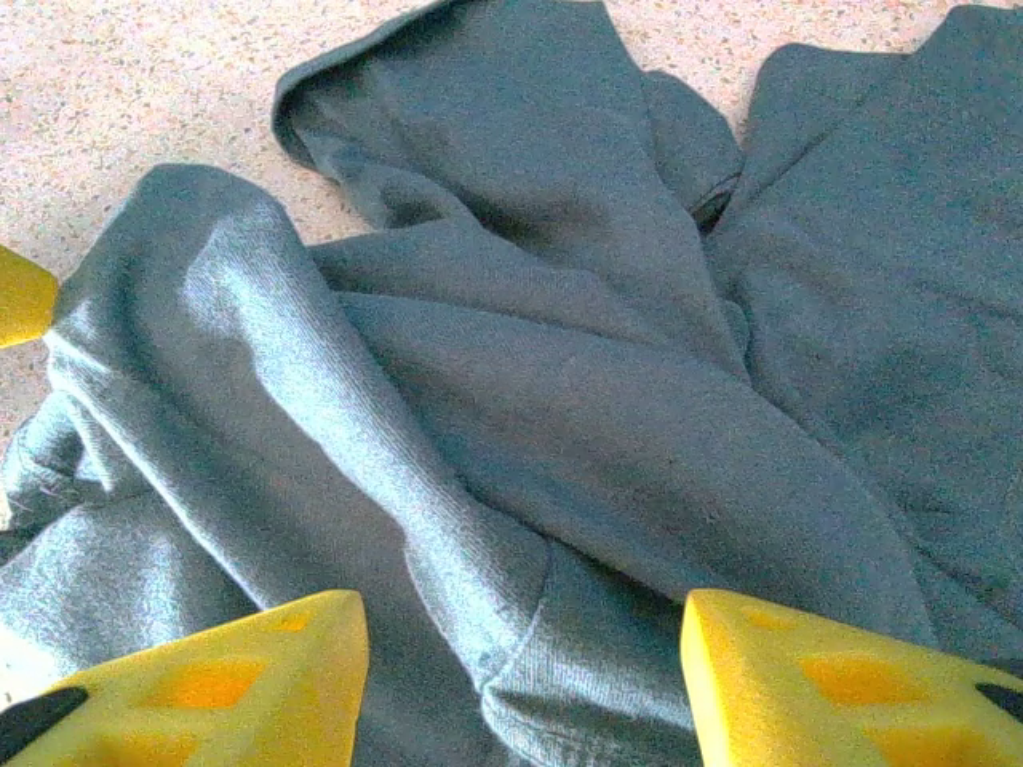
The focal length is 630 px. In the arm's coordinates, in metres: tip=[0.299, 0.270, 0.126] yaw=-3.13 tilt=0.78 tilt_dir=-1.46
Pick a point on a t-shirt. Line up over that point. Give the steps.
T-shirt: at (608, 352)
Going straight down, the gripper lands at: (530, 619)
Gap right in the image ~ 0.016 m
Gap up in the image ~ 0.049 m
Image right, in the arm's axes = (cos(yaw), sin(yaw)) = (cos(-3.13), sin(-3.13)) = (-1.000, -0.012)
Image up, in the arm's axes = (-sin(yaw), cos(yaw)) = (0.012, -1.000)
Move = gap right * image right + gap up * image up = 0.016 * (-1.000, -0.012) + 0.049 * (0.012, -1.000) = (-0.015, -0.049) m
Goal = tip + move = (0.299, 0.270) + (-0.015, -0.049) = (0.284, 0.221) m
Length of the move = sqrt((-0.015)**2 + (-0.049)**2) = 0.051 m
Already lined up (within 0.02 m)? 0.051 >= 0.02, so no
